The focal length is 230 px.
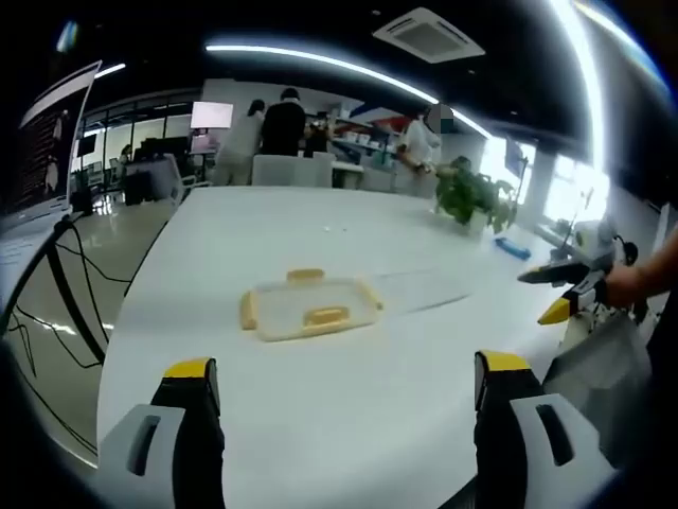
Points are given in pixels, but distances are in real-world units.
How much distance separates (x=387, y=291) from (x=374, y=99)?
18.616 ft

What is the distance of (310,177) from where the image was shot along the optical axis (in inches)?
45.83

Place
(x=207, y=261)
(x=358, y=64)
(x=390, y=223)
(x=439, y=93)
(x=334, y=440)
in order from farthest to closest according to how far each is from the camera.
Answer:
(x=439, y=93) → (x=358, y=64) → (x=390, y=223) → (x=207, y=261) → (x=334, y=440)

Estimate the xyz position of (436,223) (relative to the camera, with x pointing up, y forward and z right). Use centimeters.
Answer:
(13.6, 92.5, 40.0)

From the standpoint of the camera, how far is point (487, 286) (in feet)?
1.522

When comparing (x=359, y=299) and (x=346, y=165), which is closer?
(x=359, y=299)

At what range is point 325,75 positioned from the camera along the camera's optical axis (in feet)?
11.866

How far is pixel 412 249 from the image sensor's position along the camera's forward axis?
58.7cm

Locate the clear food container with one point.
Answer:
(307,308)

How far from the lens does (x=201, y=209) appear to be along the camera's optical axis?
0.620 metres

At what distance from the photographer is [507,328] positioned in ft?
1.073

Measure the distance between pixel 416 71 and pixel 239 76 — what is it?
3622 millimetres

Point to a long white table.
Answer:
(424, 233)

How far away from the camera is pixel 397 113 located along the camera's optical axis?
513.2 cm

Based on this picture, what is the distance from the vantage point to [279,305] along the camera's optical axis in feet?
0.978

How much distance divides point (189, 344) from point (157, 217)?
3079mm

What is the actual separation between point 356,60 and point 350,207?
13.051 feet

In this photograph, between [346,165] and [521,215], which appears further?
[521,215]

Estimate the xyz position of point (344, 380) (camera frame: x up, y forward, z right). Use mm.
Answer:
(-137, 217, -1)
